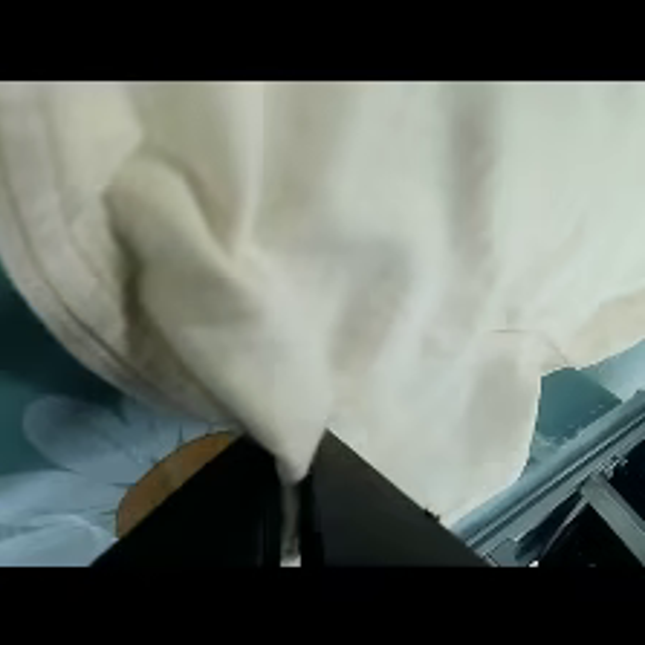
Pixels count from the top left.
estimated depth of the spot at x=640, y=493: 612 mm
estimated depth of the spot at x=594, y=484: 586 mm
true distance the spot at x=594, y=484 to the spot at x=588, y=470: 37 mm
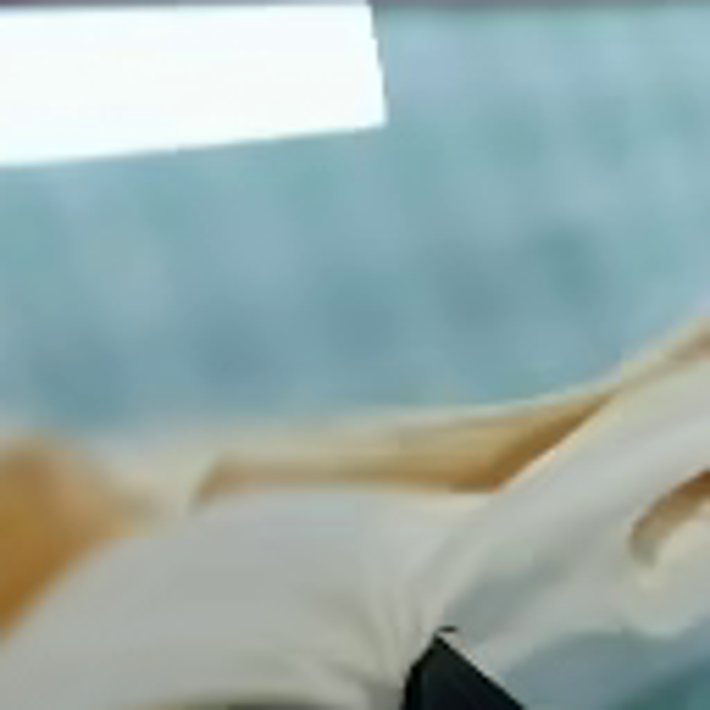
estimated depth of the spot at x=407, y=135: 714 mm
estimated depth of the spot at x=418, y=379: 668 mm
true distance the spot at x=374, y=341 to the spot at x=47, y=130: 182 mm
